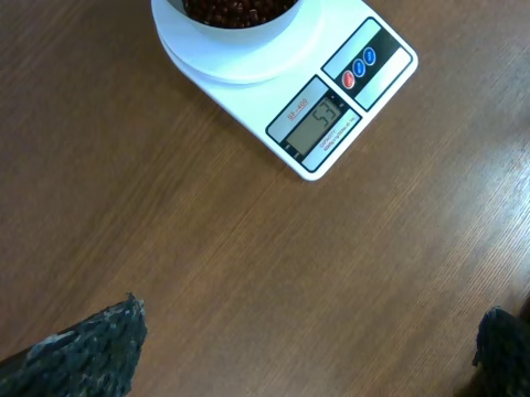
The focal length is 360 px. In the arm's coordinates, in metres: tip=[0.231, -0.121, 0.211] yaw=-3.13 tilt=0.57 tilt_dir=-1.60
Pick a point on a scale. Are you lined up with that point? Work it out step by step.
Scale: at (303, 82)
Where the gripper would land: (310, 265)
Gap right in the picture: about -0.007 m
Gap up in the picture: about 0.156 m
Picture right, in the arm's axes = (cos(yaw), sin(yaw)) = (cos(-3.13), sin(-3.13)) = (-1.000, -0.012)
Picture up, in the arm's axes = (-sin(yaw), cos(yaw)) = (0.012, -1.000)
Move = gap right * picture right + gap up * picture up = -0.007 * (-1.000, -0.012) + 0.156 * (0.012, -1.000) = (0.009, -0.156) m
Target = tip + move = (0.231, -0.121) + (0.009, -0.156) = (0.240, -0.277) m
Distance to move = sqrt(0.009^2 + (-0.156)^2) = 0.156 m
Lined up (within 0.02 m)? 0.156 >= 0.02, so no
